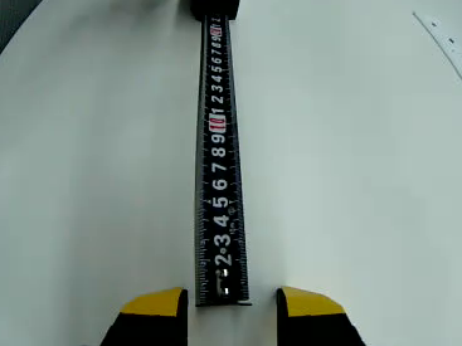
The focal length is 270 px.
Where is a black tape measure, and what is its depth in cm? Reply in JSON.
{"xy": [220, 209], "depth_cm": 13.4}
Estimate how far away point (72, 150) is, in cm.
16.5
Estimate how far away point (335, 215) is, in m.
0.146
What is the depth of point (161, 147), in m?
0.166
